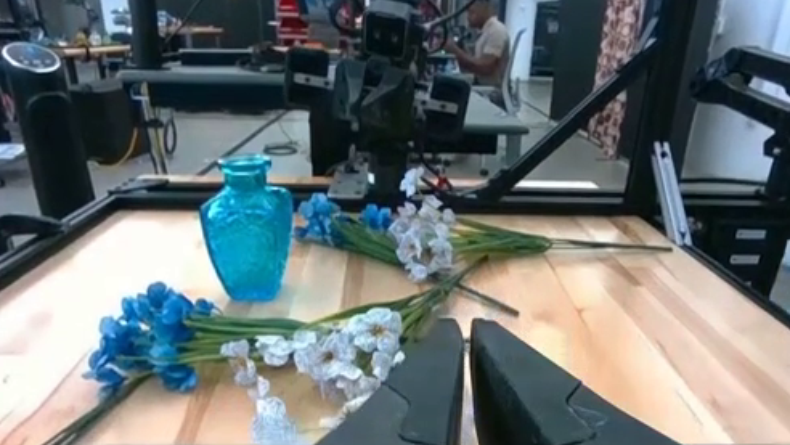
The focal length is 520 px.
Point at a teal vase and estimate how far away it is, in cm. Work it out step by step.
Pixel: (248, 251)
Opposite edges: (246, 156), (246, 301)
Apparent size = 301 - 156 = 145 px
Physical size: about 13.0 cm
Distance = focal length * physical size / apparent size = 520 * 13.0 / 145 = 46.6 cm
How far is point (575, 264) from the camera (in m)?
0.577
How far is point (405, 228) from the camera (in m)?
0.577
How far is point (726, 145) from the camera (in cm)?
373.2
